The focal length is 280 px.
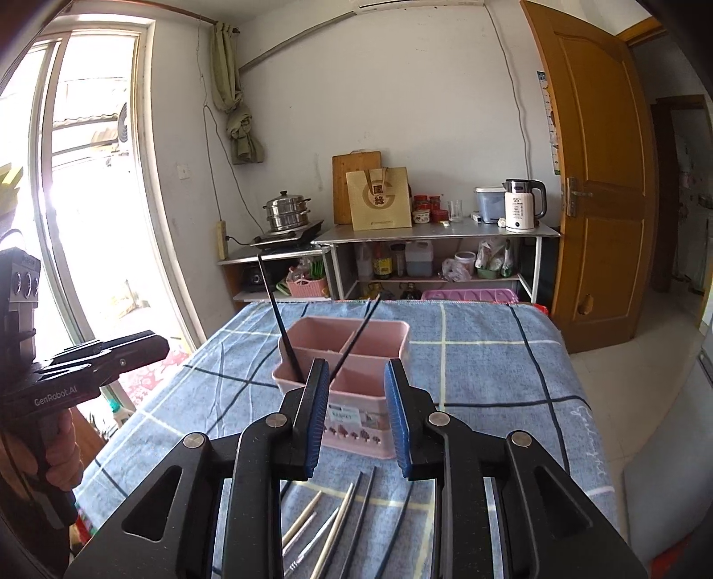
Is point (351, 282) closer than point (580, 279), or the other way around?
point (580, 279)

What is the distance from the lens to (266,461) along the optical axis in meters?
0.06

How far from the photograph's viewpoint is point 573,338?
1.17 m

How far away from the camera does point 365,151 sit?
4.851 ft

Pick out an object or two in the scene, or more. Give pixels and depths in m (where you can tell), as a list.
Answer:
- pink divided caddy (357, 417): 0.273 m
- window (89, 178)

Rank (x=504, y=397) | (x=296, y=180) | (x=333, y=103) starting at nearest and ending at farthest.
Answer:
(x=504, y=397) → (x=333, y=103) → (x=296, y=180)

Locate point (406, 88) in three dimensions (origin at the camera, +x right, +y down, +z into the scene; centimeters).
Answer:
(30.4, -123.4, 123.4)

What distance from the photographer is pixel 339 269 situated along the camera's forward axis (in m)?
1.41

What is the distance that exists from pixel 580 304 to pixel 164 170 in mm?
2308

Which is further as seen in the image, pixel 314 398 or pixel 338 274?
pixel 338 274

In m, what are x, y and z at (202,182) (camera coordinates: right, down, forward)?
(-0.885, -0.679, 1.312)

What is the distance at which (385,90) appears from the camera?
1270mm

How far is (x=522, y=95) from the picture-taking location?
1.03 meters

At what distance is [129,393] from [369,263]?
193.9 centimetres

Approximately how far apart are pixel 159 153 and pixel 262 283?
1008mm

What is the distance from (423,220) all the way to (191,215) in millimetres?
1280

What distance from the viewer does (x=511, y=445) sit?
0.06 m

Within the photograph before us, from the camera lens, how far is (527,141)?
1.16 meters
